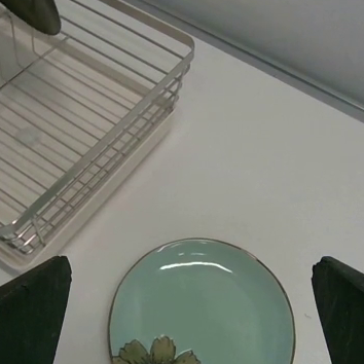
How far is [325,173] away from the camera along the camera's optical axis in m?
0.55

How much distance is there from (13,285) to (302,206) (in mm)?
451

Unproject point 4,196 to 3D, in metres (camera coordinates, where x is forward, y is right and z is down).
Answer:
(0.491, -0.212, 0.018)

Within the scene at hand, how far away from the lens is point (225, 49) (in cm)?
71.0

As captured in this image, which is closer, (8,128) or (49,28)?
(49,28)

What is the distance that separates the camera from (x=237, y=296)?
0.44m

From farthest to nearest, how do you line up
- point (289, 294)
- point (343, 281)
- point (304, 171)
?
1. point (304, 171)
2. point (289, 294)
3. point (343, 281)

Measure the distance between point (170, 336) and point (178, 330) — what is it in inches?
0.43

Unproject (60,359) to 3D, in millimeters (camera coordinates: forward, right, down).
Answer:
(407, -125, 182)

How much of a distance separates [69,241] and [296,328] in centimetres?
27.8

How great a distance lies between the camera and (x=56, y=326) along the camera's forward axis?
0.13m

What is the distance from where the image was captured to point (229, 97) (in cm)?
61.2

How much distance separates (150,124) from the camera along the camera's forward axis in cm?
55.1

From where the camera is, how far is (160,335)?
0.42 m

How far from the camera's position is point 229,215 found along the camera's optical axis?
1.651 feet

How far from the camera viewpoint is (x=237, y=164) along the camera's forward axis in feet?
1.79

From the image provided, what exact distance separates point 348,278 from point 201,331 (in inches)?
13.24

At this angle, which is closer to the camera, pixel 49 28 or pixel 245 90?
pixel 49 28

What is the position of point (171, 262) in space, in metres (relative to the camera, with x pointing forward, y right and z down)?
(0.459, -0.012, 0.093)

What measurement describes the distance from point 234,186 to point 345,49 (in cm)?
30.6

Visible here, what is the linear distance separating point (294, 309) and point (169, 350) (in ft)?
0.49

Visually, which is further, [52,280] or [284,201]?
[284,201]

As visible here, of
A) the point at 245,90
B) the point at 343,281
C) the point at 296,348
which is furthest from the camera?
the point at 245,90
